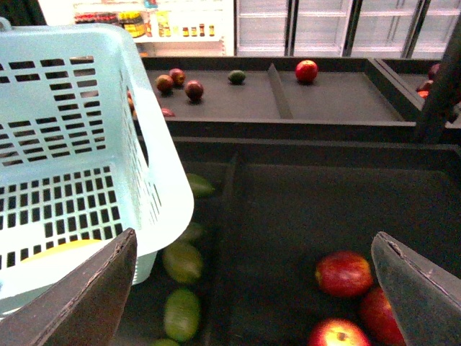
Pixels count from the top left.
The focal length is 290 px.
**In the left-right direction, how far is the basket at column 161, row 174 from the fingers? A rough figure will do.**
2 inches to the left

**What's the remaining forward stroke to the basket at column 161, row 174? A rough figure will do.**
4 inches

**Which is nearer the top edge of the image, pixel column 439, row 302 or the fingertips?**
the fingertips

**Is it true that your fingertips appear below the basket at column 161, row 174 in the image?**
yes

